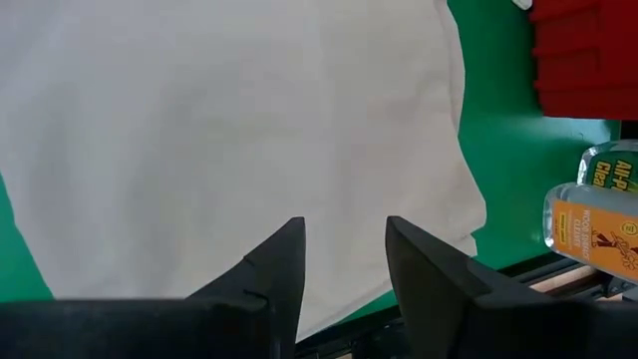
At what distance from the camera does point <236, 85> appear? The distance from the camera to point <236, 85> is 196 mm.
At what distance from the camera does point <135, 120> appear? The distance from the camera to point <135, 120> is 184 mm.
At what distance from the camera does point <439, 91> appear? The distance from the camera to point <439, 91> is 216 mm.
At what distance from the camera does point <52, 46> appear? The distance from the camera to point <52, 46> is 170 mm.
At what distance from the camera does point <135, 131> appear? The distance from the camera to point <135, 131> is 185 mm.
